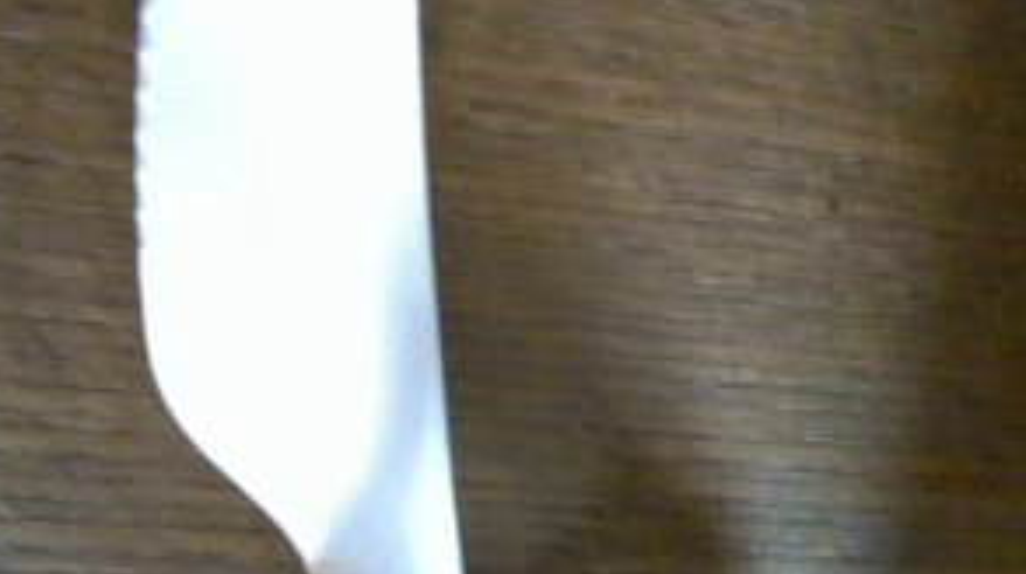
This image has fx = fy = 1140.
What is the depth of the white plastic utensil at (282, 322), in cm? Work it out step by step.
Actual span ≈ 2.3 cm
Endpoints: (149, 334), (431, 310)
Span in pixels = √((431 - 149)² + (334 - 310)²) = 283 px
Depth = focal length × actual span / span in pixels = 1140 × 2.3 / 283 = 9.3 cm
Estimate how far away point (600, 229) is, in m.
0.096
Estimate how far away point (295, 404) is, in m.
0.094
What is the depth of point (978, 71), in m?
0.101
